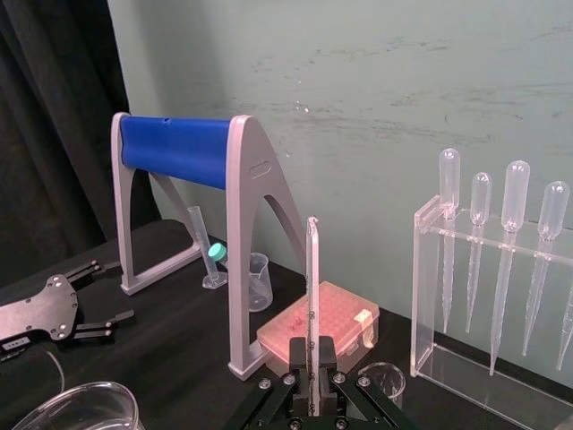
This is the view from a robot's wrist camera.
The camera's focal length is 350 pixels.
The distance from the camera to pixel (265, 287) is 50.1 centimetres.
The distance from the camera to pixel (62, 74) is 76.3 centimetres.
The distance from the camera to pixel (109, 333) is 36.1 centimetres.
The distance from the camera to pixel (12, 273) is 104.6 centimetres.
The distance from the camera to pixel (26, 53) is 73.3 centimetres.
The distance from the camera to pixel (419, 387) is 35.7 centimetres.
